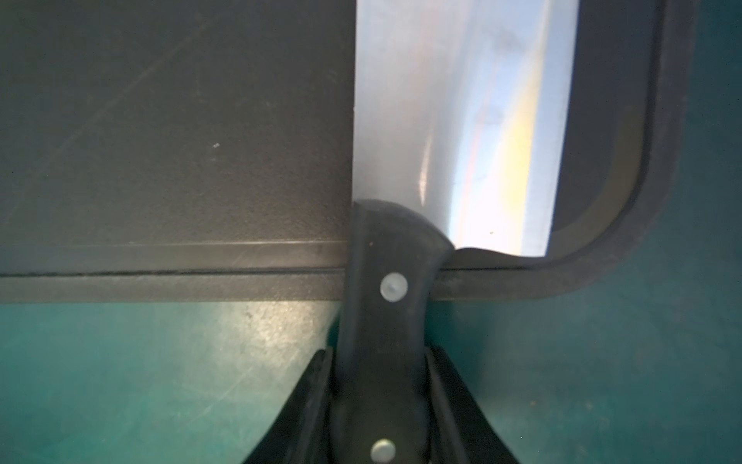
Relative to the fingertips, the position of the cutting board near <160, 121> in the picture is higher.
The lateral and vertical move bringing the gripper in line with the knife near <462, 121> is 23 millimetres right and 79 millimetres up.
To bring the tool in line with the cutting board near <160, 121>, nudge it left.
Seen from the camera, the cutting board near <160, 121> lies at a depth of 87 millimetres.
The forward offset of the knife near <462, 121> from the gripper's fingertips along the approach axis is 23 millimetres.
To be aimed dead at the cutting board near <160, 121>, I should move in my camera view up.
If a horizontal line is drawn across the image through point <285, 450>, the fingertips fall above it.
